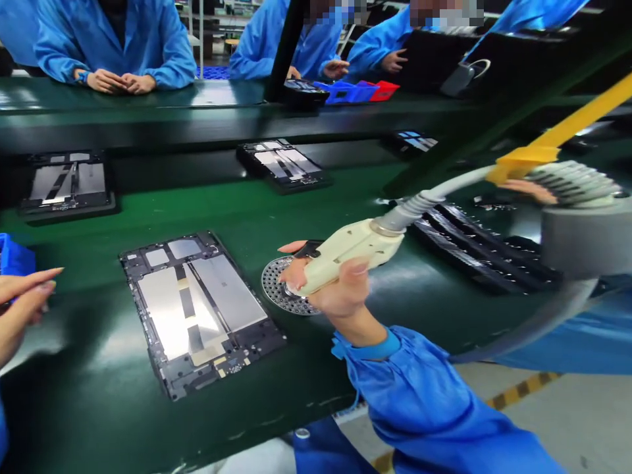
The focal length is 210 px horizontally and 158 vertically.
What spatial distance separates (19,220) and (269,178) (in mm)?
507

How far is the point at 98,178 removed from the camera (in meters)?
0.290

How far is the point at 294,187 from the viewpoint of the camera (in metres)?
0.493

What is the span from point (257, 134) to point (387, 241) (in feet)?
3.004

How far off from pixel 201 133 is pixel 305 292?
3.062 feet

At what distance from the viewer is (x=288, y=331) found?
29.5 cm

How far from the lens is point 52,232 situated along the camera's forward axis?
0.667 ft

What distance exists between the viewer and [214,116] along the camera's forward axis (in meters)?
0.734

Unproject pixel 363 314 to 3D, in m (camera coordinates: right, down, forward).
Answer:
(0.042, 0.102, 0.245)

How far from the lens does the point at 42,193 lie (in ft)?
0.724

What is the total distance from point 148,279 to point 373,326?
0.275 metres

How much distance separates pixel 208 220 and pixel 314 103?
32.19 inches

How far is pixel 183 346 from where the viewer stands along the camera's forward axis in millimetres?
204

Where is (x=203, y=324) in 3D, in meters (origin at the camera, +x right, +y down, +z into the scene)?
(-0.130, 0.144, 0.226)

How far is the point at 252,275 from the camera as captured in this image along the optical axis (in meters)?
0.308

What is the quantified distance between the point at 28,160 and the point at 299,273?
636 mm

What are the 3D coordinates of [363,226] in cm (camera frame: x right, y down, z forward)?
(3.0, -1.0, 17.5)

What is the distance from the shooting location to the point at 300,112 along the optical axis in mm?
854
